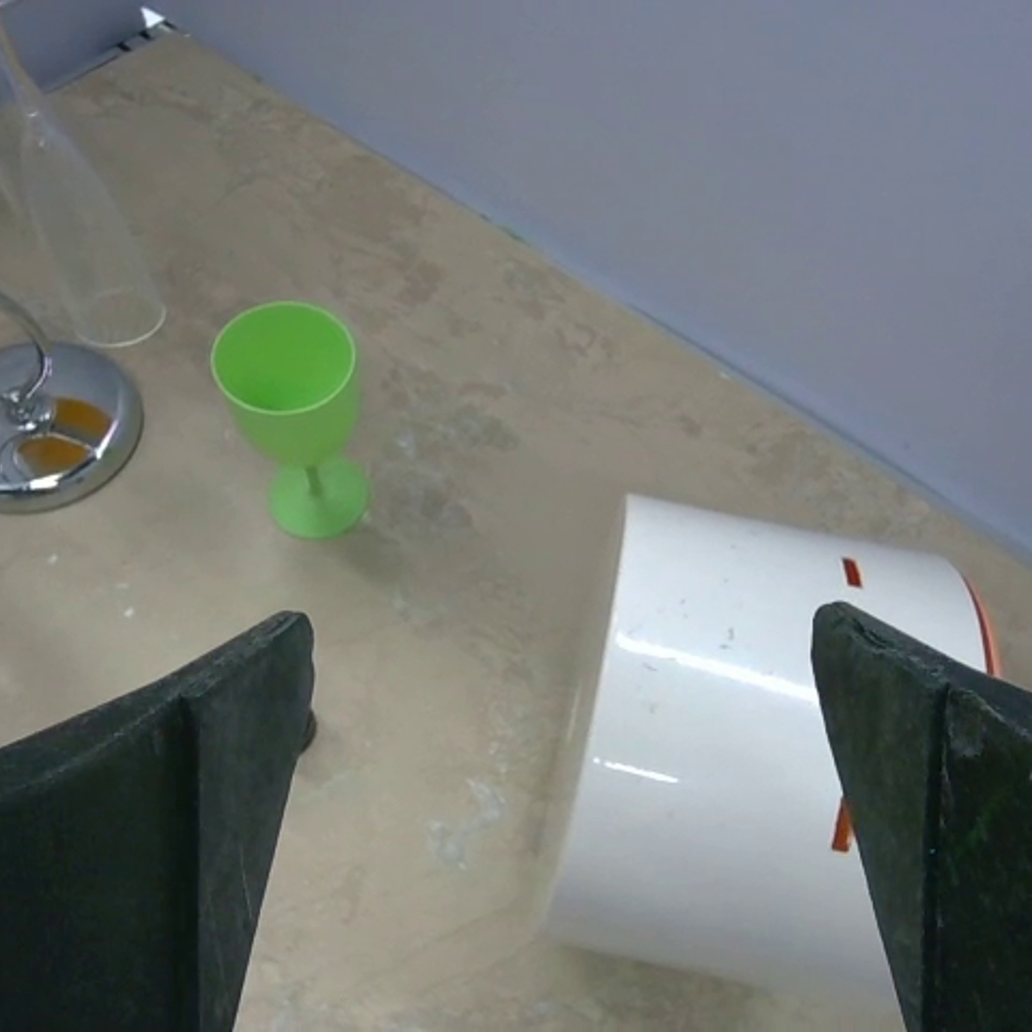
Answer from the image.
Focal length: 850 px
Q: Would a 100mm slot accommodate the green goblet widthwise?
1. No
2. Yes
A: 2. Yes
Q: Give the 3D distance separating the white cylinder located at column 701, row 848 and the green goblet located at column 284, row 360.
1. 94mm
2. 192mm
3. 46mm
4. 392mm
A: 4. 392mm
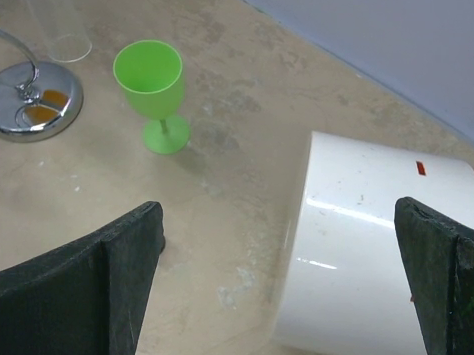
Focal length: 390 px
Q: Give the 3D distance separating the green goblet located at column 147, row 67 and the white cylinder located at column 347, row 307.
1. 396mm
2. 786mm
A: 1. 396mm
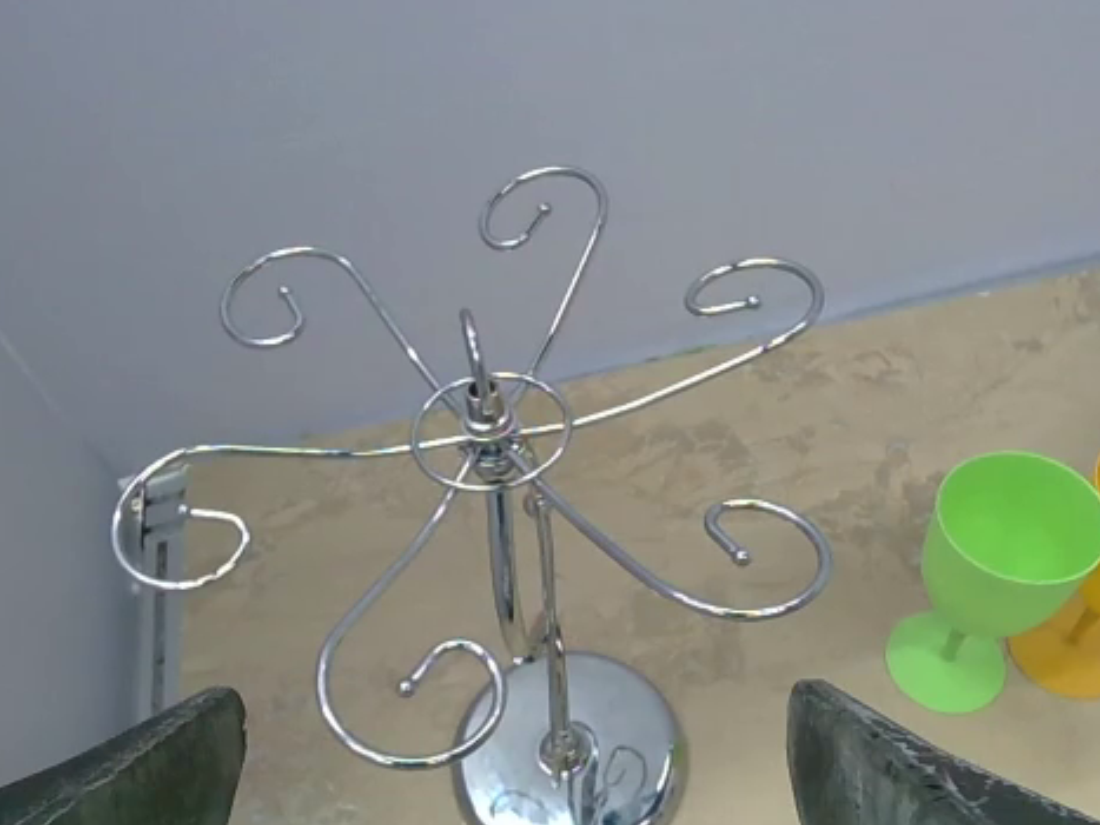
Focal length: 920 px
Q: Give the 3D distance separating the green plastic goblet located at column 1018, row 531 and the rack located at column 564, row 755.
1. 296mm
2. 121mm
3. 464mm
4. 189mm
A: 1. 296mm
